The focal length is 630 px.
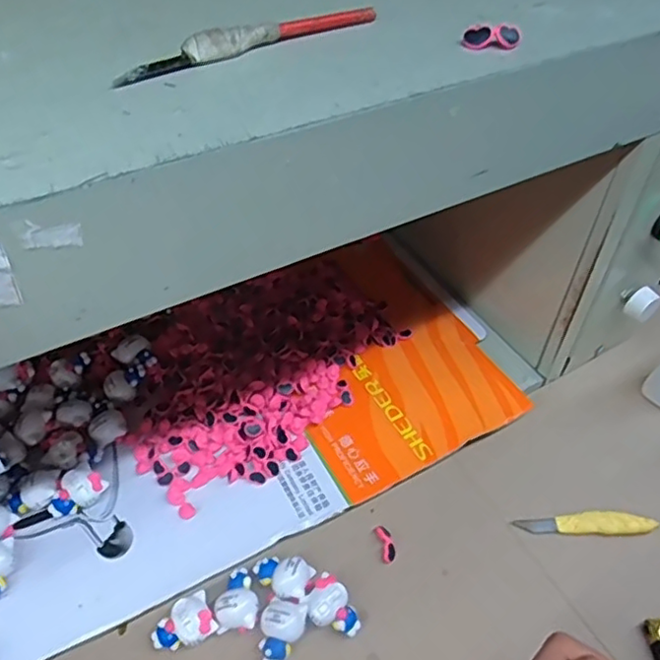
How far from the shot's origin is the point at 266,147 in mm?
215

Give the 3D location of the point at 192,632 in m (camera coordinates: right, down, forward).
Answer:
(-0.077, 0.169, 0.351)

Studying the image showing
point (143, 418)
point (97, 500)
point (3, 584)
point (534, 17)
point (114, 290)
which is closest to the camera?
point (114, 290)

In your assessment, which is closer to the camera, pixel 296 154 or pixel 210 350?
pixel 296 154

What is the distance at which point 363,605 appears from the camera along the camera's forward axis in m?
0.377

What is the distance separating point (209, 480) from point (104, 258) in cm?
24.0

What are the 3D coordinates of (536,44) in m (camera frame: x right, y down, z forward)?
(0.088, -0.121, 0.267)

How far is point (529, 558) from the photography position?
40.5cm

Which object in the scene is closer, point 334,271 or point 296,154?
point 296,154

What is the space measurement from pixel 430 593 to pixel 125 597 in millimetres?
183

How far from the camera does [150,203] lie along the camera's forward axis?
0.206m

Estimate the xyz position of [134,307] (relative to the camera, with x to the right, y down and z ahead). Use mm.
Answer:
(-72, -8, 231)

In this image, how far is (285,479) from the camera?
422 millimetres

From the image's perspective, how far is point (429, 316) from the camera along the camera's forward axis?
527 mm

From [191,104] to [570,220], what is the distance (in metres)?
0.263

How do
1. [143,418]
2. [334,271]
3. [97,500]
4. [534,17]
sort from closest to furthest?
1. [534,17]
2. [97,500]
3. [143,418]
4. [334,271]

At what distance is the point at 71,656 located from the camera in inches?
13.81

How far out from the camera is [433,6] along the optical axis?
11.85 inches

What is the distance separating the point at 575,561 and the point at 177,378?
0.981ft

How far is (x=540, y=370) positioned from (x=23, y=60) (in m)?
0.404

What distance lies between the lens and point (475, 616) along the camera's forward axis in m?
0.380

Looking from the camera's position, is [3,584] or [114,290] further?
[3,584]

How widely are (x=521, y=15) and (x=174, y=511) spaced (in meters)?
0.341
